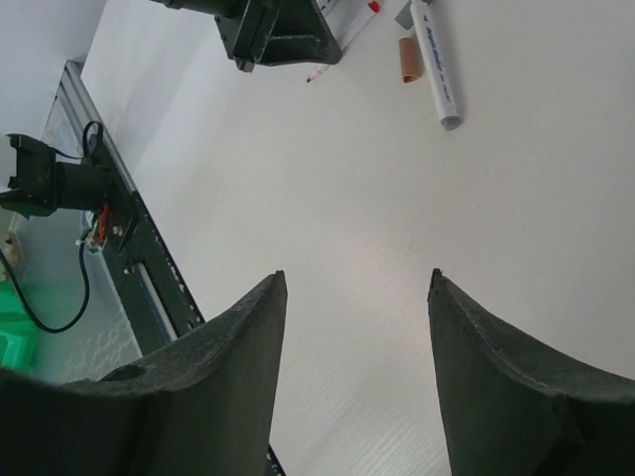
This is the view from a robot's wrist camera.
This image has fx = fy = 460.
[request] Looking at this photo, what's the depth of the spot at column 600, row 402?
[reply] The depth is 0.042 m.
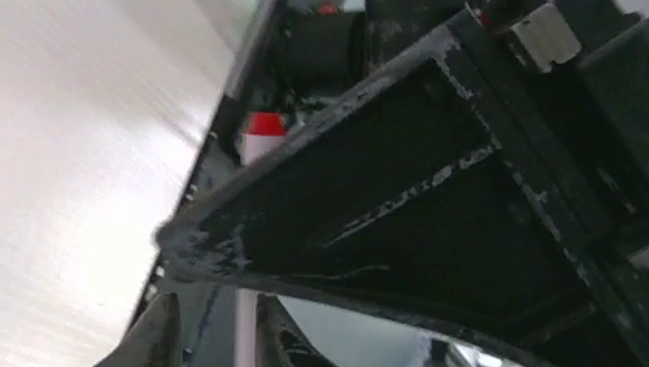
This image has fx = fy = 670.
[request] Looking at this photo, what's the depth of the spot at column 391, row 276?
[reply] The depth is 0.149 m.
